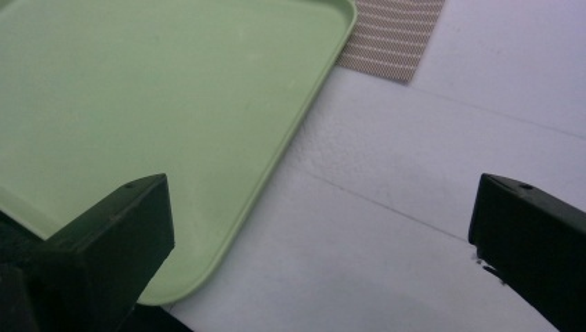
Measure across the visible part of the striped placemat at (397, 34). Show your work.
Physical span ≈ 6.0 cm
Opposite edges: (356, 22), (426, 43)
Apparent span = √((426 - 356)² + (43 - 22)²) = 73 px
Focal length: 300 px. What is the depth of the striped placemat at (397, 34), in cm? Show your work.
Depth = focal length × physical span / apparent span = 300 × 6.0 / 73 = 24.7 cm
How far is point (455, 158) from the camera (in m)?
0.186
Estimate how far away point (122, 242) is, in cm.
6.6
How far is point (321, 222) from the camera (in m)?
0.178
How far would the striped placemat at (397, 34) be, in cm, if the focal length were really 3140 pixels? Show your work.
Depth = focal length × physical span / apparent span = 3140 × 6.0 / 73 = 258.1 cm
